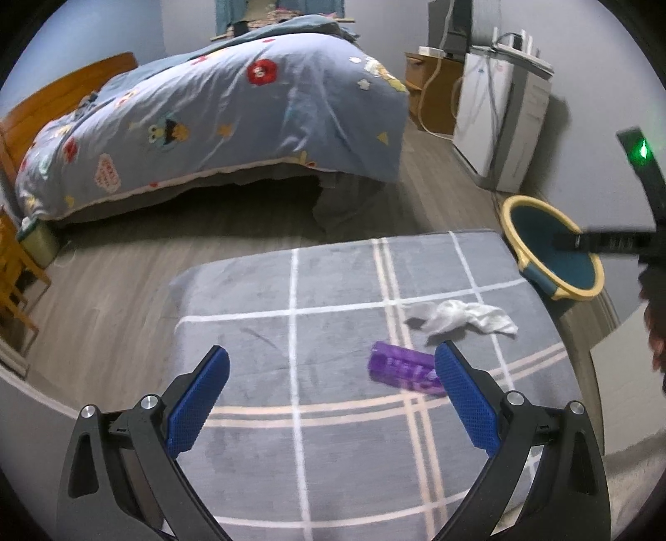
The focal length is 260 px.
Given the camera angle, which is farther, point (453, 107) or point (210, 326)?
point (453, 107)

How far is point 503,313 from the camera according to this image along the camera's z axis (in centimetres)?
27.4

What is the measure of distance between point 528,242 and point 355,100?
512mm

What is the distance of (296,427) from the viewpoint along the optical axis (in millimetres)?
220

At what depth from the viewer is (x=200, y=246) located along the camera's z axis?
70.6 centimetres

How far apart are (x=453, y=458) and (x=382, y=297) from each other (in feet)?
0.69

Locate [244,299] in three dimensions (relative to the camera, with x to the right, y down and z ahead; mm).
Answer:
(-114, 32, 315)

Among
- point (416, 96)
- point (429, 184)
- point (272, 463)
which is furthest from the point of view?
point (416, 96)

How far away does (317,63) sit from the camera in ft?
1.43

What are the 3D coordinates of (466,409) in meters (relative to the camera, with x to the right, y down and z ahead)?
(0.049, 0.050, 0.076)

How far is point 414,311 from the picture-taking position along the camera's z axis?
28.0 centimetres

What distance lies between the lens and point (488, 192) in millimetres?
890

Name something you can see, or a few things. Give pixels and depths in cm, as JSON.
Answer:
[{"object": "white tissue", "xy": [462, 316], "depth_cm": 26.4}, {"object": "purple bottle", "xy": [402, 371], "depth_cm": 23.2}, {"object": "rug", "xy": [250, 316], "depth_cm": 29.9}]

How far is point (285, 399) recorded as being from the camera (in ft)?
0.79

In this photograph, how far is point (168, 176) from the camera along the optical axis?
2.023 ft

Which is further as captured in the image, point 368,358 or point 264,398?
point 368,358

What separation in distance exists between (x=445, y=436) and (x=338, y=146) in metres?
0.58

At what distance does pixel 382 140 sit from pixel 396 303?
1.386ft
